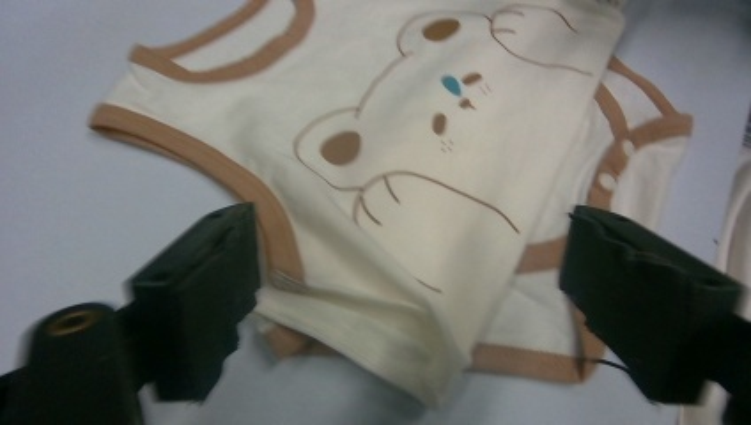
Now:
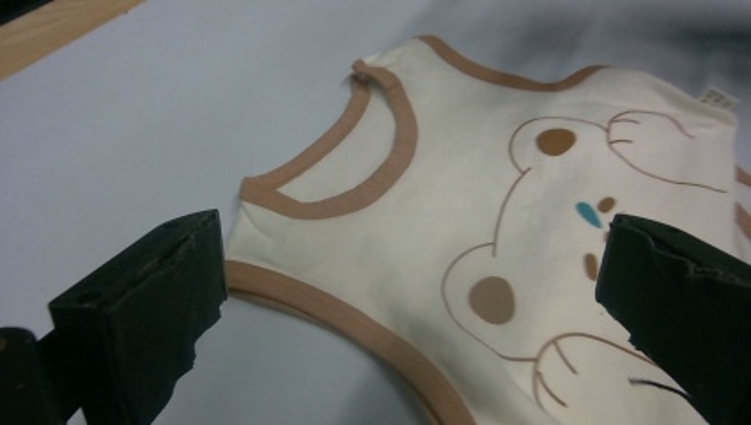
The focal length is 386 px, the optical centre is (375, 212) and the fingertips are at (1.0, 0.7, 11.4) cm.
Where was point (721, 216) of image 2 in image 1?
[581, 93]
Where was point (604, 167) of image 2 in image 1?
[480, 50]
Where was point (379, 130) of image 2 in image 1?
[279, 17]
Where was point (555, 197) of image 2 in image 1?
[426, 73]
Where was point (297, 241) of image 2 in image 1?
[176, 97]
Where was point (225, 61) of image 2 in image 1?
out of view
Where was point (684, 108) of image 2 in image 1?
[575, 6]
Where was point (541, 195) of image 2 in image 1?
[414, 72]
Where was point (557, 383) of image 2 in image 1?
[377, 207]
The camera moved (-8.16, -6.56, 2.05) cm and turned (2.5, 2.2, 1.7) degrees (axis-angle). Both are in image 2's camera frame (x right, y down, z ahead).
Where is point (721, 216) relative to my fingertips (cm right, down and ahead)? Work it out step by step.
Match in image 1: (581, 93)
Lens distortion: small
Without the rotation = (581, 93) rotated by (-2.5, -2.2, -1.7) degrees = (557, 108)
Disparity in x = 557 - 721 = -164 px
Pixels from centre = 557 - 375 = 182 px
Depth = (focal length * move right - pixels from centre * move ahead) / disparity = (386 * (-8.16) - 182 * 2.05) / (-164) = (-3149.76 - 373.1) / (-164) = -3522.86 / (-164) = 21.5 cm
Right of the camera ≈ 19.5 cm
Down from the camera ≈ 0.2 cm
From the fingertips = (right, down, depth) - fingertips = (19.5, 0.2, 21.5) - (1.0, 0.7, 11.4) = (18.5, -0.5, 10.1) cm
Between the fingers? no
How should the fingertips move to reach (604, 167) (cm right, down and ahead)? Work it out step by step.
Match in image 1: (480, 50)
Lens distortion: small
Without the rotation = (480, 50) rotated by (-2.5, -2.2, -1.7) degrees = (458, 68)
Disparity in x = 458 - 604 = -146 px
Pixels from centre = 458 - 375 = 83 px
Depth = (focal length * move right - pixels from centre * move ahead) / disparity = (386 * (-8.16) - 83 * 2.05) / (-146) = (-3149.76 - 170.15) / (-146) = -3319.91 / (-146) = 22.7 cm
Right of the camera = (x - centre x) * depth / focal length = (604 - 375) * 22.7 / 386 = 13.5 cm
Down from the camera = (y - centre y) * depth / focal length = (167 - 212) * 22.7 / 386 = -2.6 cm
From the fingertips = (right, down, depth) - fingertips = (13.5, -2.6, 22.7) - (1.0, 0.7, 11.4) = (12.5, -3.3, 11.3) cm
Between the fingers? no
